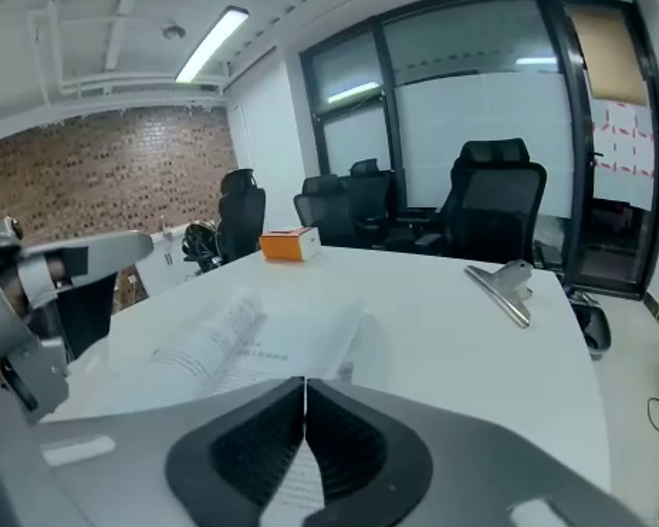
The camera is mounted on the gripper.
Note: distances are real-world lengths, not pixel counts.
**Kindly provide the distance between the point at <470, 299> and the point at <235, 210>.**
129.8 centimeters.

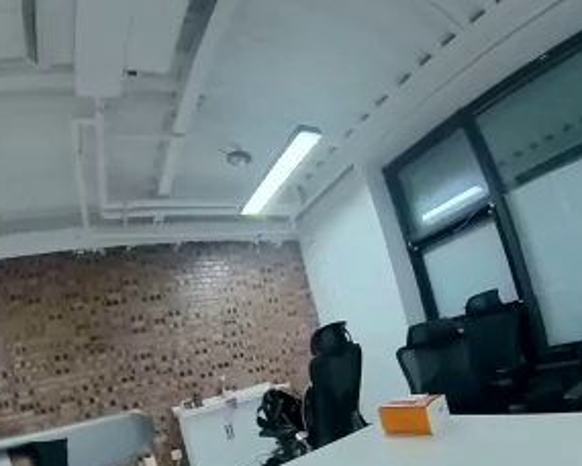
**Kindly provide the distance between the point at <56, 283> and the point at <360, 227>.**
285.0 centimeters.

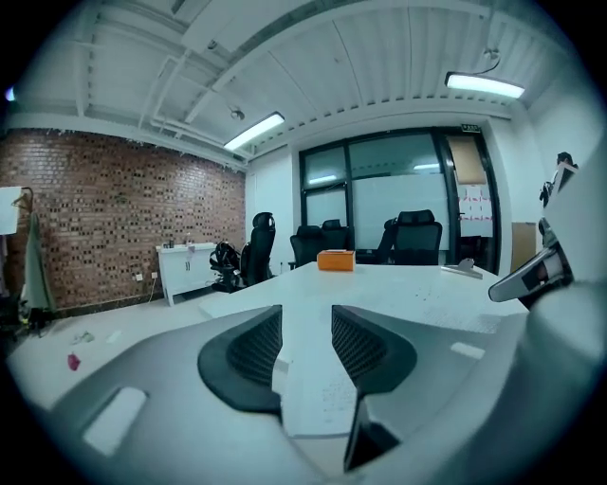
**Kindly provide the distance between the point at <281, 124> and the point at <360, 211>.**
206.7 centimeters.

